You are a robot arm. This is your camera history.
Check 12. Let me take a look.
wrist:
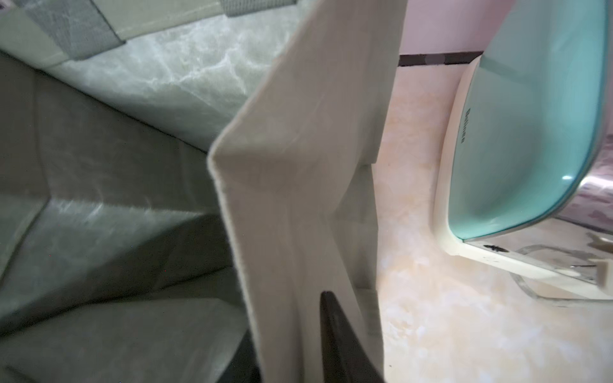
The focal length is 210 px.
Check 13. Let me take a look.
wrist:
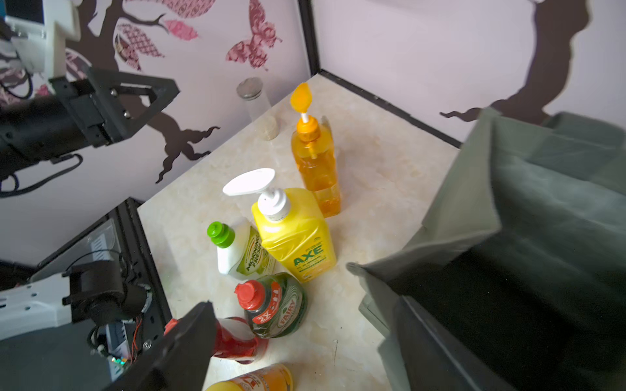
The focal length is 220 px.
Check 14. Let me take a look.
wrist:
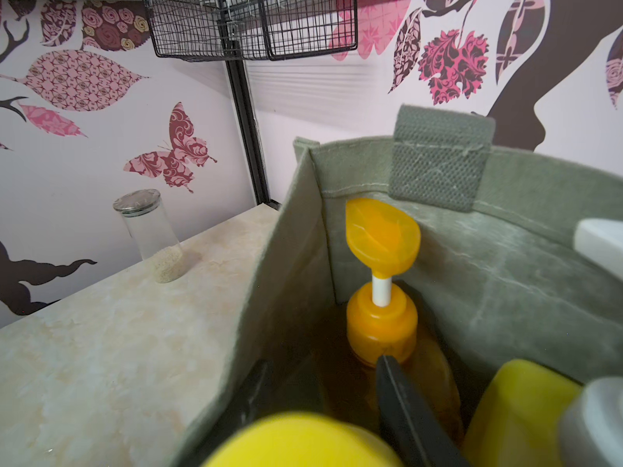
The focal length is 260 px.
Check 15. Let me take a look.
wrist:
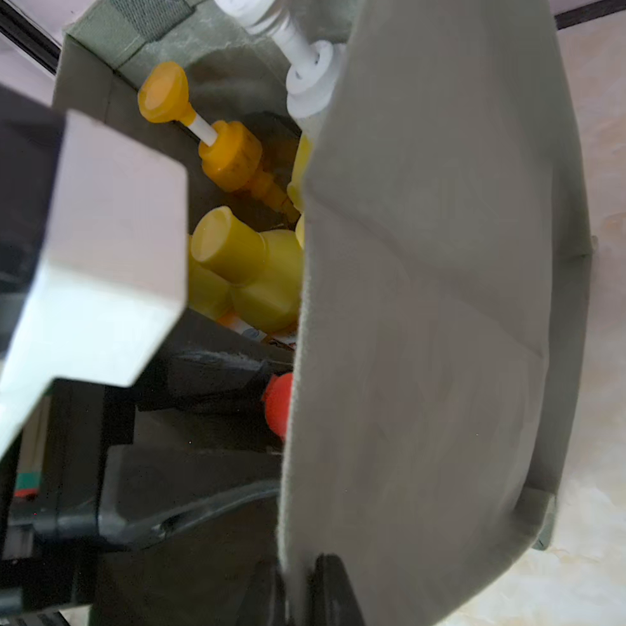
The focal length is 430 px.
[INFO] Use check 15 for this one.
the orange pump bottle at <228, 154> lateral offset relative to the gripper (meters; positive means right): -0.044
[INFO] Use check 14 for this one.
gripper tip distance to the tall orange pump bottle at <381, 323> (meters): 0.041
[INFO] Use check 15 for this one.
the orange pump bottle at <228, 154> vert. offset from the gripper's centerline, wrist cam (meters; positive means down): -0.068
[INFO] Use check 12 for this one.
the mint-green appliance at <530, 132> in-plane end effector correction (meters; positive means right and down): (0.168, -0.049)
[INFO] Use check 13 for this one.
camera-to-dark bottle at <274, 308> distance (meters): 0.276
